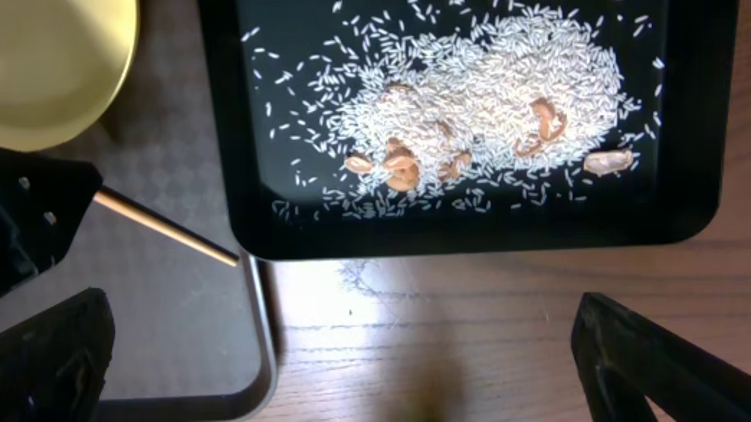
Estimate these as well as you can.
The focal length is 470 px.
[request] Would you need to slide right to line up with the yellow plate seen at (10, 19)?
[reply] no
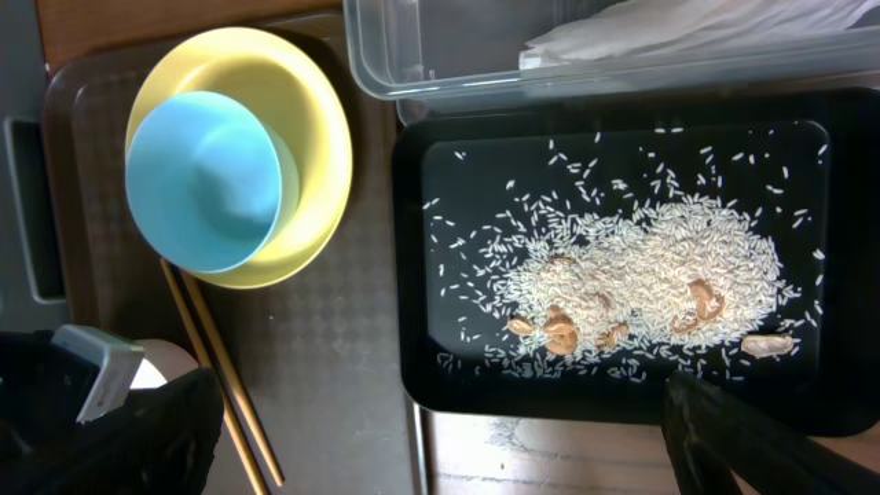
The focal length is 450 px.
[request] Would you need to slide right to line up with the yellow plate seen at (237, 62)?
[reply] no
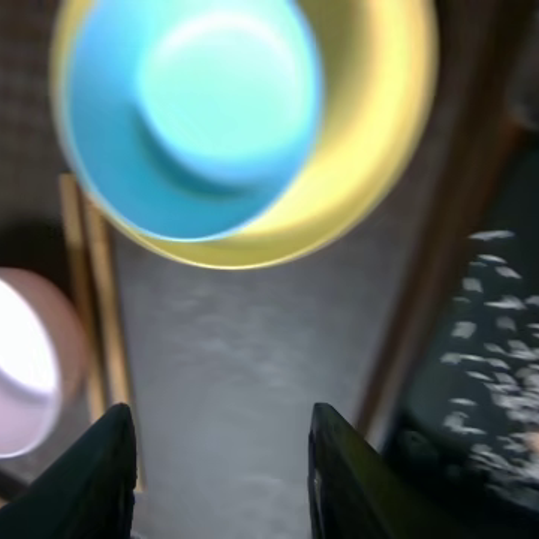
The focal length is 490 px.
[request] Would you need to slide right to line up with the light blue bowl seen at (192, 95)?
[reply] no
